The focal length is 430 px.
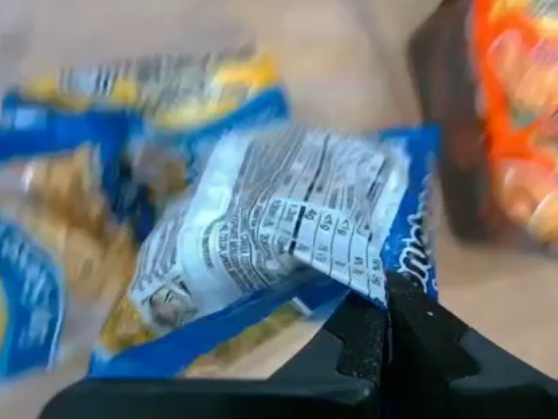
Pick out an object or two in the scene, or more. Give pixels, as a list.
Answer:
- blue-and-yellow noodle packet (279, 225)

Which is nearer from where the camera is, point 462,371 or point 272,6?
point 462,371

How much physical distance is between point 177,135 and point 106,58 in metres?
0.077

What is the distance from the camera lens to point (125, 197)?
7.96 inches

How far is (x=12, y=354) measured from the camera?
18.1cm

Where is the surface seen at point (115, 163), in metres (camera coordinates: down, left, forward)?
(-0.020, 0.071, 0.203)

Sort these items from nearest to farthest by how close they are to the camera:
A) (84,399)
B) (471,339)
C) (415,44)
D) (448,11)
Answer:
(84,399) < (471,339) < (448,11) < (415,44)

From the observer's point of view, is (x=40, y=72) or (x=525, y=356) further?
(x=525, y=356)

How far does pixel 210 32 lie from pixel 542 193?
0.793ft

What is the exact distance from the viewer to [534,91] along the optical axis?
0.820ft

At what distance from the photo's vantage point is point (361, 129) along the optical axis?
0.305 m

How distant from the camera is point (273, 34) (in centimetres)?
28.9

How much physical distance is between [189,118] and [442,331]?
0.588 ft

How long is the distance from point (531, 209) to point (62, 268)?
273 mm

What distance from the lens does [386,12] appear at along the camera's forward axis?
320mm

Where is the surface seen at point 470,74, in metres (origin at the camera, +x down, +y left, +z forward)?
(-0.086, -0.122, 0.262)

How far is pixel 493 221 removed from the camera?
285 millimetres

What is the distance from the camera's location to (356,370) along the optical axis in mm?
59
